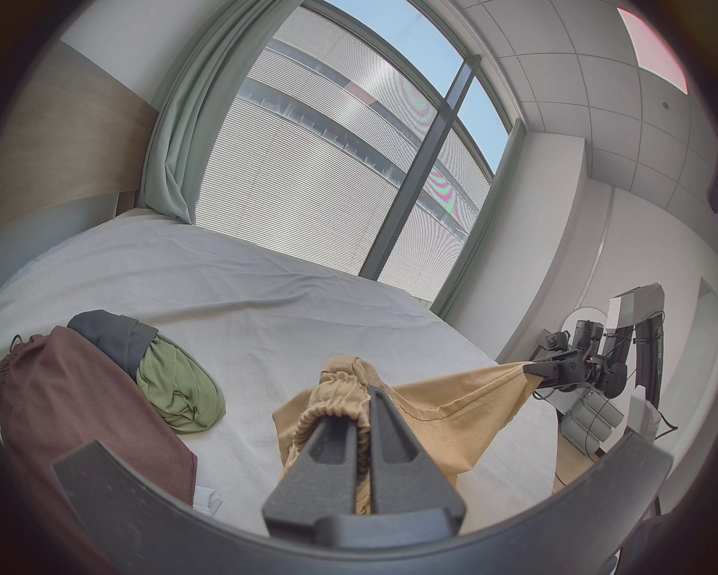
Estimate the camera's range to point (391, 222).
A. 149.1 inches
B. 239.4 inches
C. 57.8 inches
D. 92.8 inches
C
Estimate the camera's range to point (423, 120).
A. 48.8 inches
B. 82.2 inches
A
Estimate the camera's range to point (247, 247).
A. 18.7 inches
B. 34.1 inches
B
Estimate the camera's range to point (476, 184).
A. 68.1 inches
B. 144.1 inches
A
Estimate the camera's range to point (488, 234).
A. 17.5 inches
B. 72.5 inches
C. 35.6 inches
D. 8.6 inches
B
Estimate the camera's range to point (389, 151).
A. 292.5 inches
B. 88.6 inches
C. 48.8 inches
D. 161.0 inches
C
